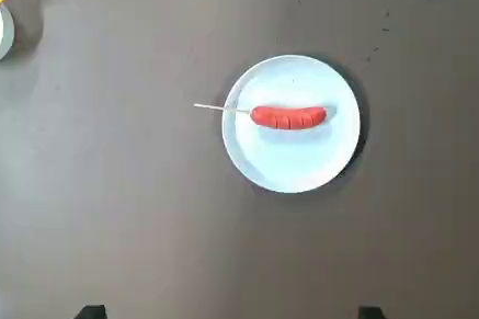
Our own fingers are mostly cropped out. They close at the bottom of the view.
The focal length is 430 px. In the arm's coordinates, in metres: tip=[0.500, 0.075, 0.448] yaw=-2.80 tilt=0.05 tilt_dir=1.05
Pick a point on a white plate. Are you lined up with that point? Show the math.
White plate: pixel (283, 160)
Where the gripper would land: (267, 153)
Offset right in the image ≈ 0.022 m
Offset up in the image ≈ -0.011 m
Image right, in the arm's axes = (cos(yaw), sin(yaw)) = (cos(-2.80), sin(-2.80)) = (-0.942, -0.335)
Image up, in the arm's axes = (-sin(yaw), cos(yaw)) = (0.335, -0.942)
Move = offset right × image right + offset up × image up = 0.022 × (-0.942, -0.335) + (-0.011) × (0.335, -0.942) = (-0.024, 0.003) m
Target = tip + move = (0.500, 0.075) + (-0.024, 0.003) = (0.476, 0.078) m
Distance to move = √((-0.024)² + 0.003²) = 0.024 m
Lined up (within 0.02 m)? 0.024 ≥ 0.02, so no
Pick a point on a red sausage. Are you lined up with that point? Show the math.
Red sausage: pixel (269, 116)
Where the gripper would land: (267, 153)
Offset right in the image ≈ 0.004 m
Offset up in the image ≈ 0.052 m
Image right, in the arm's axes = (cos(yaw), sin(yaw)) = (cos(-2.80), sin(-2.80)) = (-0.942, -0.335)
Image up, in the arm's axes = (-sin(yaw), cos(yaw)) = (0.335, -0.942)
Move = offset right × image right + offset up × image up = 0.004 × (-0.942, -0.335) + 0.052 × (0.335, -0.942) = (0.014, -0.050) m
Target = tip + move = (0.500, 0.075) + (0.014, -0.050) = (0.514, 0.025) m
Distance to move = √(0.014² + (-0.050)²) = 0.052 m
Lined up (within 0.02 m)? 0.052 ≥ 0.02, so no
